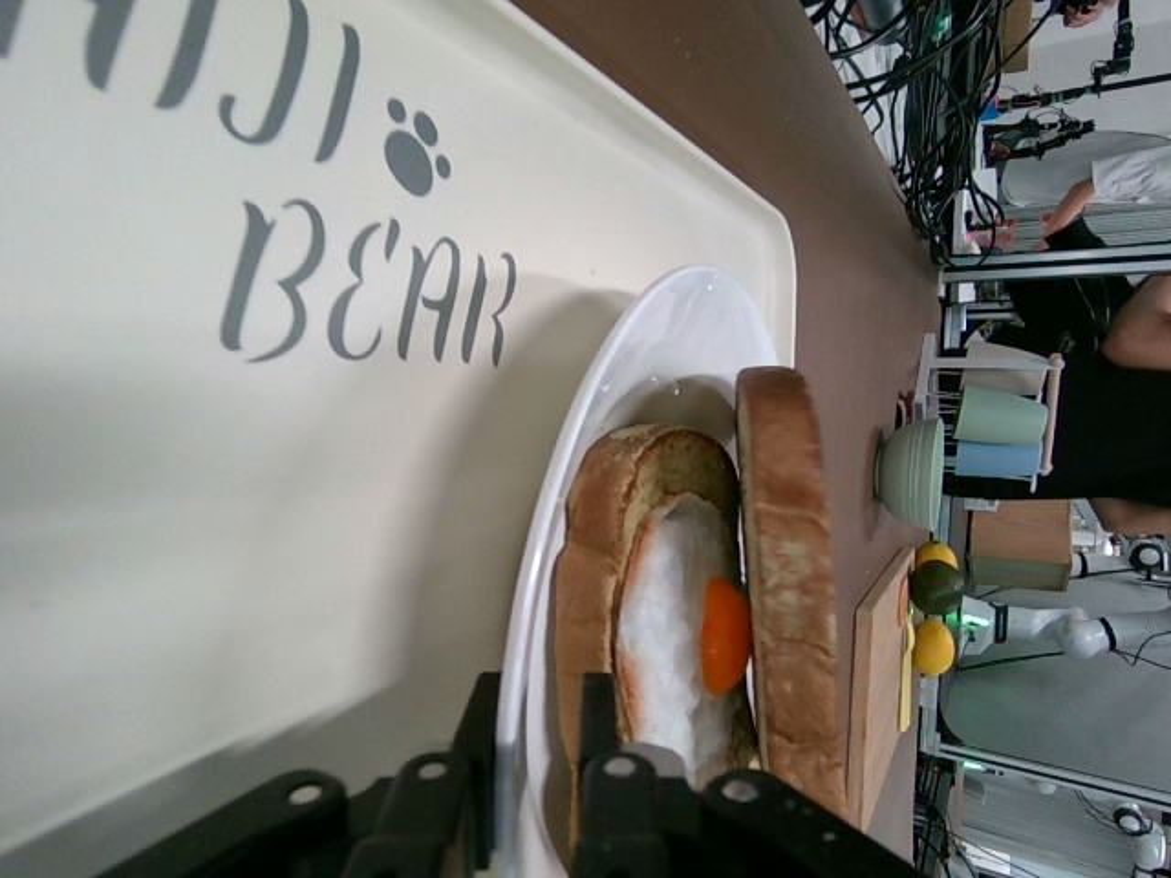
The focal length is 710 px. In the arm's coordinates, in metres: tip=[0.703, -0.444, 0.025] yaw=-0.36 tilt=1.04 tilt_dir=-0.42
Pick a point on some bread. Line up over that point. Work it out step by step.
Bread: pixel (791, 584)
Going straight down, the gripper lands at: (466, 690)
Error right in the image ≈ 0.035 m
Error up in the image ≈ 0.028 m
Image right, in the arm's axes = (cos(yaw), sin(yaw)) = (cos(-0.36), sin(-0.36)) = (0.936, -0.352)
Image up, in the arm's axes = (-sin(yaw), cos(yaw)) = (0.352, 0.936)
Move = error right · image right + error up · image up = 0.035 · (0.936, -0.352) + 0.028 · (0.352, 0.936) = (0.043, 0.014) m
New position = tip + move = (0.703, -0.444) + (0.043, 0.014) = (0.746, -0.430) m
Length of the move = √(0.043² + 0.014²) = 0.045 m
Already lined up (within 0.02 m)? 0.045 ≥ 0.02, so no
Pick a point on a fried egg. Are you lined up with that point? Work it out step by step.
Fried egg: pixel (721, 631)
Going straight down, the gripper lands at: (466, 690)
Error right in the image ≈ 0.051 m
Error up in the image ≈ 0.006 m
Image right, in the arm's axes = (cos(yaw), sin(yaw)) = (cos(-0.36), sin(-0.36)) = (0.936, -0.352)
Image up, in the arm's axes = (-sin(yaw), cos(yaw)) = (0.352, 0.936)
Move = error right · image right + error up · image up = 0.051 · (0.936, -0.352) + 0.006 · (0.352, 0.936) = (0.050, -0.012) m
New position = tip + move = (0.703, -0.444) + (0.050, -0.012) = (0.753, -0.456) m
Length of the move = √(0.050² + (-0.012)²) = 0.051 m
Lined up (within 0.02 m)? 0.051 ≥ 0.02, so no
